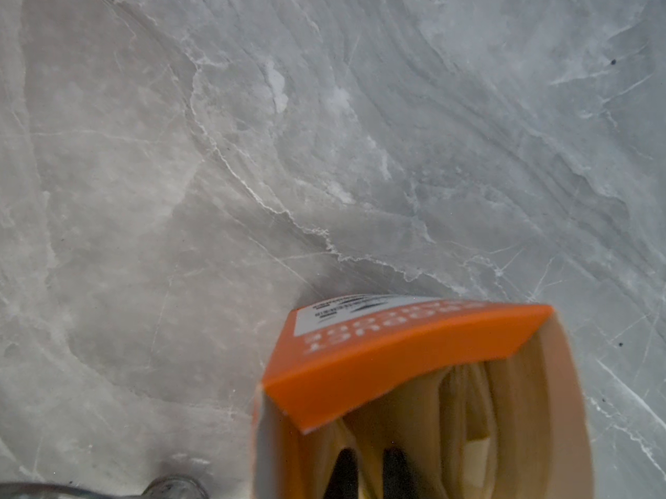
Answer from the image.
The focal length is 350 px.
To get the tool pointing straight at the orange filter box located at column 355, row 344, which way do I go and by how much? Answer in a sentence.
To line the gripper up with the orange filter box located at column 355, row 344, it should move 0.003 m to the left and 0.049 m up.
